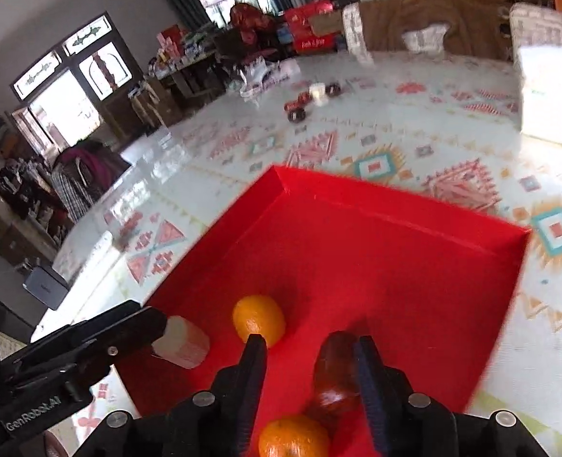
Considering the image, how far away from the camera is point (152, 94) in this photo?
368.9cm

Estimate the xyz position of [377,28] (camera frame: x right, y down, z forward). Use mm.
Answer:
(263, -605, 700)

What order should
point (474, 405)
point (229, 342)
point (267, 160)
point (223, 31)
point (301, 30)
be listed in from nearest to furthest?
1. point (474, 405)
2. point (229, 342)
3. point (267, 160)
4. point (301, 30)
5. point (223, 31)

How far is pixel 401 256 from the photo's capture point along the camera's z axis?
0.20 metres

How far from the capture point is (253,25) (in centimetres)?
284.9

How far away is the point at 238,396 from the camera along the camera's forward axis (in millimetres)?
76

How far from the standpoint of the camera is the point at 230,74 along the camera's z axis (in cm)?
321.1

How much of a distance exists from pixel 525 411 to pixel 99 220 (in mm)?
675

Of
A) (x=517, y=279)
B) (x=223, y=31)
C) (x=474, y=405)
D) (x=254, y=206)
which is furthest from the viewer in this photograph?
(x=223, y=31)

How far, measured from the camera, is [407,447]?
0.173ft

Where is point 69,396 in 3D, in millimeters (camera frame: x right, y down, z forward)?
(-93, 66, 86)

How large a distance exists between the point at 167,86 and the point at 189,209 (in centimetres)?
435.6

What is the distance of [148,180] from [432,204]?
510 mm

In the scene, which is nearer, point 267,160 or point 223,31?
point 267,160

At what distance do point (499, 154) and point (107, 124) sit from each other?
5053 mm

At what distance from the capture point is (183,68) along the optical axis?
11.628 feet

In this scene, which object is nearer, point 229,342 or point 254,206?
point 229,342

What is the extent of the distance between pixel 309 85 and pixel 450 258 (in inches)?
18.98

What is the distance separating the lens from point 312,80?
566 millimetres

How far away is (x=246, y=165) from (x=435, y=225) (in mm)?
267

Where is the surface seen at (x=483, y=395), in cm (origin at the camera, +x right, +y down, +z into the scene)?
(11.0, 8.8, 11.4)

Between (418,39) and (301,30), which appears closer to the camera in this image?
(418,39)

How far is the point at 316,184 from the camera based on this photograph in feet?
0.86
